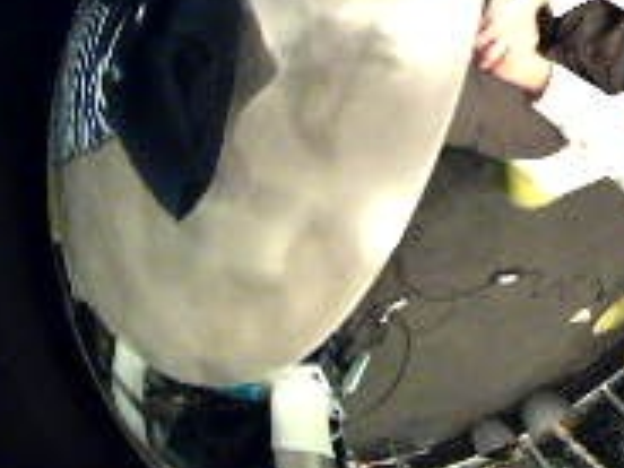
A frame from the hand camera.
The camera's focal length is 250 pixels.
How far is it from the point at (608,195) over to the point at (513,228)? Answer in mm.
683 millimetres.
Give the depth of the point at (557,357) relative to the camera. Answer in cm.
151.0 centimetres.
